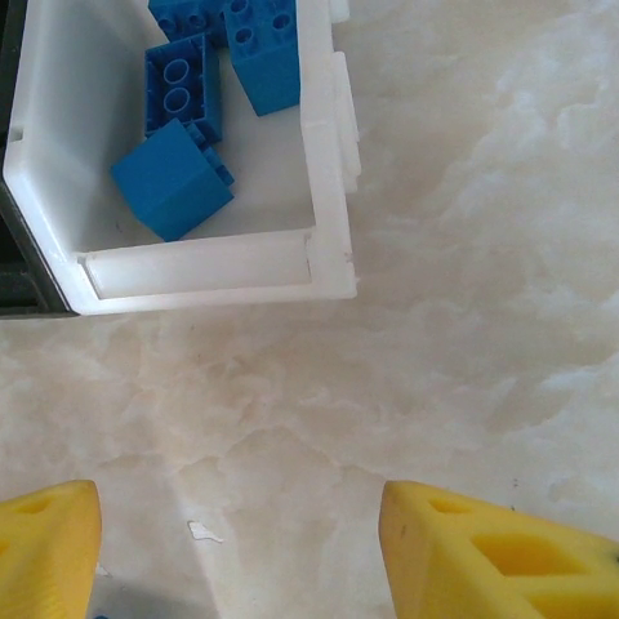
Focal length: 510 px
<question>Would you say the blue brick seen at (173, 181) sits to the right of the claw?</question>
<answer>No</answer>
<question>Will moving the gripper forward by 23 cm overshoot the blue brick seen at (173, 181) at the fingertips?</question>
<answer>Yes</answer>
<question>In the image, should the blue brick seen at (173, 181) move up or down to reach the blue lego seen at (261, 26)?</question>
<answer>up</answer>
